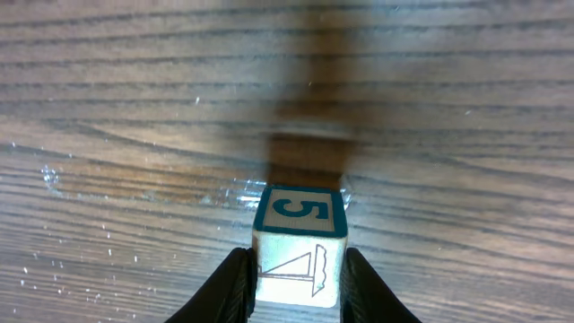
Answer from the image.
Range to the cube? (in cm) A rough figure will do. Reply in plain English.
About 9 cm from the camera.

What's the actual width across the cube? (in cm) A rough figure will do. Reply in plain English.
About 3 cm.

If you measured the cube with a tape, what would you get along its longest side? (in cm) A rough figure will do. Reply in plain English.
I make the cube about 4 cm.

